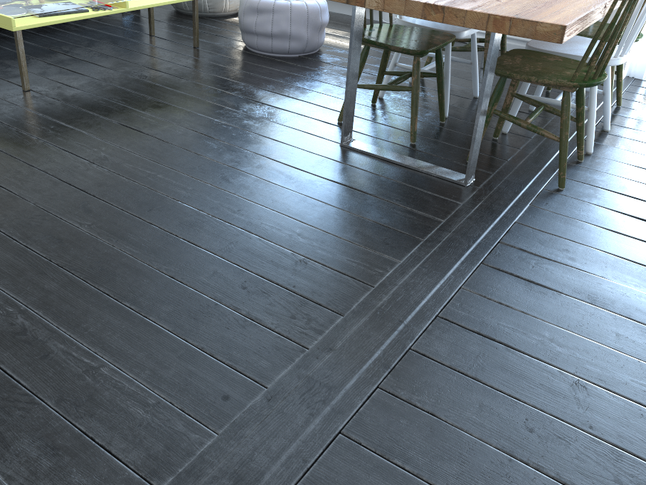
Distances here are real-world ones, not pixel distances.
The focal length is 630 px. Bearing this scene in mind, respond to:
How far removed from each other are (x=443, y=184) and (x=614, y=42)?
84 centimetres

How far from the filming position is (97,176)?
2.41m

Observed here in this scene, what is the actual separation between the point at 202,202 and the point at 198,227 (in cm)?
18

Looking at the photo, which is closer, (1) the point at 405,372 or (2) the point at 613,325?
(1) the point at 405,372

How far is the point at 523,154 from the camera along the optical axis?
9.46 feet

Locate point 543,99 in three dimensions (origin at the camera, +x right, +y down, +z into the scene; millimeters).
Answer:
(1049, -680, 2951)

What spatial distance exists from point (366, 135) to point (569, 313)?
1381 mm

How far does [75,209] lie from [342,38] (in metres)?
2.90

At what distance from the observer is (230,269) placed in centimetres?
196

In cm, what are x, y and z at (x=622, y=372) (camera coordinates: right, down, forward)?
(78, 33, 170)

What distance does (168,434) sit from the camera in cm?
142

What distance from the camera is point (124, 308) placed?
5.79 feet

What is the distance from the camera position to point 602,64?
2411 mm

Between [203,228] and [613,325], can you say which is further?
[203,228]

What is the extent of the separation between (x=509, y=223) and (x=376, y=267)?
0.62 m

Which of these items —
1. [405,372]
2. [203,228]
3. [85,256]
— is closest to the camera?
[405,372]

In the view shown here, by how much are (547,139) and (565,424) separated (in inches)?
72.9

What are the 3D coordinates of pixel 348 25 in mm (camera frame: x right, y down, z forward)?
(204, -1729, 4879)

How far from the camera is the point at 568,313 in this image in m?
1.89

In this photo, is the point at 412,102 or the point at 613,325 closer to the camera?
the point at 613,325

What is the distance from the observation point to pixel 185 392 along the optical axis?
153cm

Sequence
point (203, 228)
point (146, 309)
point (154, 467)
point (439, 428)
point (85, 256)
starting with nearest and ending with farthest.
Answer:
point (154, 467), point (439, 428), point (146, 309), point (85, 256), point (203, 228)

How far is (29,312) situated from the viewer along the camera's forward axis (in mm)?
1721
